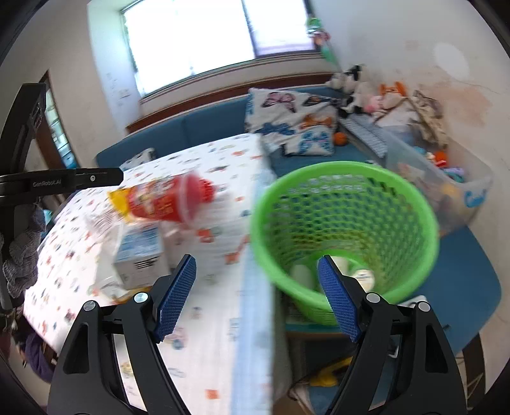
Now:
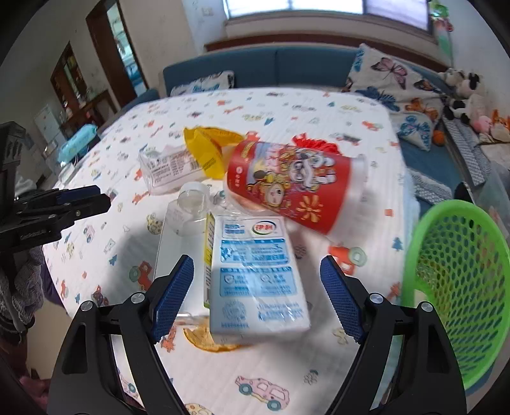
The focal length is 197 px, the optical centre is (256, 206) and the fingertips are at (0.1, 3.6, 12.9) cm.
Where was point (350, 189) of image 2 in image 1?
[180, 187]
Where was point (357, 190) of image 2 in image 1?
[184, 186]
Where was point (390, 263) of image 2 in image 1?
[240, 226]
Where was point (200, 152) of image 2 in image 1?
[120, 205]
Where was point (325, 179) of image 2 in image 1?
[168, 187]
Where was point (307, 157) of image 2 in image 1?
[160, 180]
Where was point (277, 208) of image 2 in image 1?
[153, 214]
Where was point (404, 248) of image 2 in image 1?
[252, 213]
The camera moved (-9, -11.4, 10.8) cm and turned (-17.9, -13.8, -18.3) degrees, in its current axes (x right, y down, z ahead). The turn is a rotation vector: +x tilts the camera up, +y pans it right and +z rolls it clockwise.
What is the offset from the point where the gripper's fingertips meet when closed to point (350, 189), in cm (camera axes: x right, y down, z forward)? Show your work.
In image 1: (180, 187)
Lens distortion: too large to triangulate
Estimated depth ≈ 13.7 cm
Right of the camera ≈ 7.1 cm
Down from the camera ≈ -1.2 cm
From the fingertips = (right, down, depth) - fingertips = (7.1, -1.2, 13.7) - (0.1, 3.6, 12.9) = (7.0, -4.8, 0.8) cm
Between the fingers? no
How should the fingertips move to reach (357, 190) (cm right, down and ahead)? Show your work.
In image 1: (184, 186)
Lens distortion: too large to triangulate
Estimated depth ≈ 13.5 cm
Right of the camera ≈ 7.6 cm
Down from the camera ≈ -1.2 cm
From the fingertips = (right, down, depth) - fingertips = (7.6, -1.2, 13.5) - (0.1, 3.6, 12.9) = (7.5, -4.8, 0.6) cm
Between the fingers? no
